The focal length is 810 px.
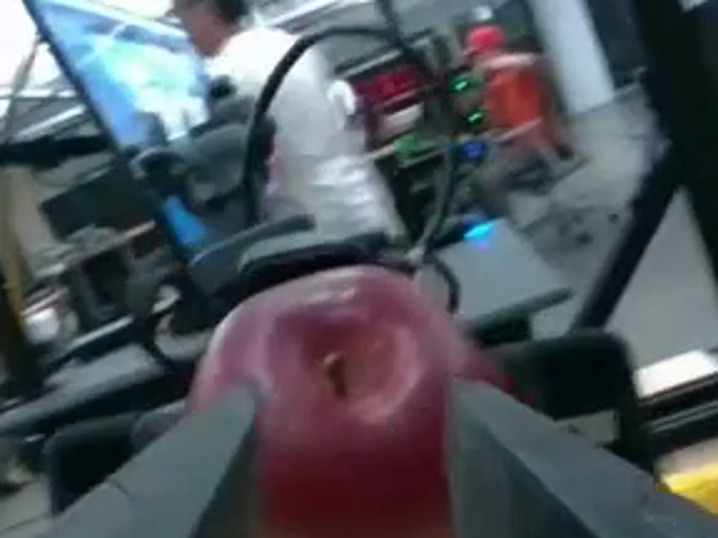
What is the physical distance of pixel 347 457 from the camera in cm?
13.1

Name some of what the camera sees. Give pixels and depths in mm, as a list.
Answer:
- apple (347, 442): 133 mm

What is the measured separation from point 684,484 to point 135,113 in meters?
0.81

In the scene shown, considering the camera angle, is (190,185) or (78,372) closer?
(190,185)

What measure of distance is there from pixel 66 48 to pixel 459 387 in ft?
3.27

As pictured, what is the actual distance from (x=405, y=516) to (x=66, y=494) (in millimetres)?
156

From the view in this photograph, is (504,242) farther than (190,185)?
Yes

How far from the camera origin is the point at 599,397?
0.861 feet

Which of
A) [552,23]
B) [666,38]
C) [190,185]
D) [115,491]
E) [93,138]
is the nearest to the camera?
[115,491]

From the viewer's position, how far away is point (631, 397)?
256mm

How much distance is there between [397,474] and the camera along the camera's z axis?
0.436ft

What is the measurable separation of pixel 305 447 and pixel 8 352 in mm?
1103

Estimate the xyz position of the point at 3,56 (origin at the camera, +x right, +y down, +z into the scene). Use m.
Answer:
(-2.193, -1.314, 4.777)

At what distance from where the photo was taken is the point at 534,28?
5.22 metres

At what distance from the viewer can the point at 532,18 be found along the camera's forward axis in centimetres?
520.5

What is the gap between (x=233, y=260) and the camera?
33.7 cm

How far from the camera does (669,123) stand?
24.67 inches

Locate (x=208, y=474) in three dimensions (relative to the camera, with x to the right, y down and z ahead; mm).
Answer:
(-14, 19, 75)
